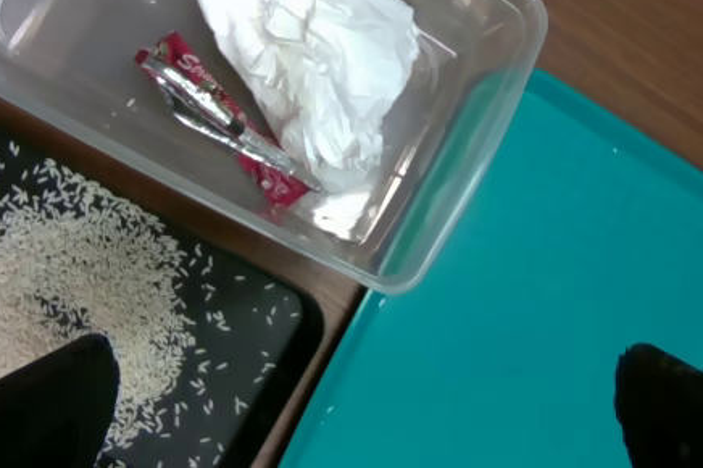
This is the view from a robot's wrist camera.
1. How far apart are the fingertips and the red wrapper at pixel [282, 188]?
254 mm.
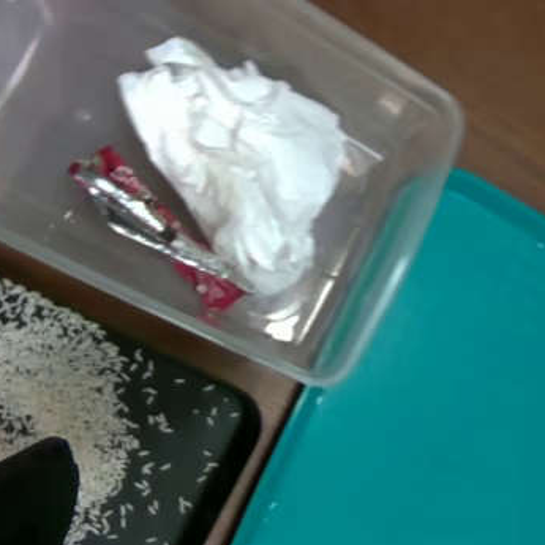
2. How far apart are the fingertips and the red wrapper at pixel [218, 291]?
261 mm.
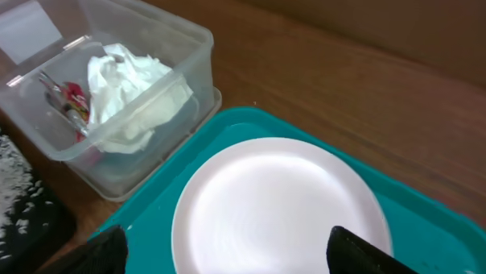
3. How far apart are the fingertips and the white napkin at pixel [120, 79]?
292 mm.
